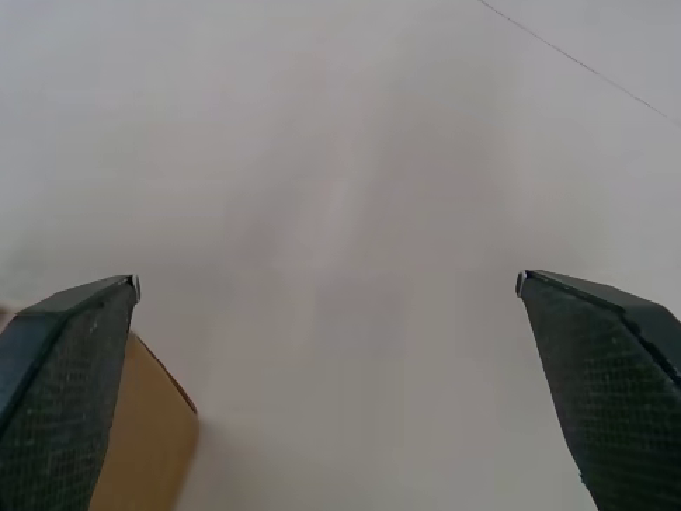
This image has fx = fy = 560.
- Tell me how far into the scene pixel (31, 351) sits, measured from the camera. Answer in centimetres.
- Around 6.5 centimetres.
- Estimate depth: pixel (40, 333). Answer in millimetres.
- Somewhere near 68 millimetres.
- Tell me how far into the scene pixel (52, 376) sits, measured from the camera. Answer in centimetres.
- Approximately 6.6 centimetres.
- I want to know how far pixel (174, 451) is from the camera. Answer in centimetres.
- Roughly 16.1 centimetres.
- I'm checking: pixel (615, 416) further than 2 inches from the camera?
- Yes
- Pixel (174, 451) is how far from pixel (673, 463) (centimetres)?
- My estimate is 13.3 centimetres.
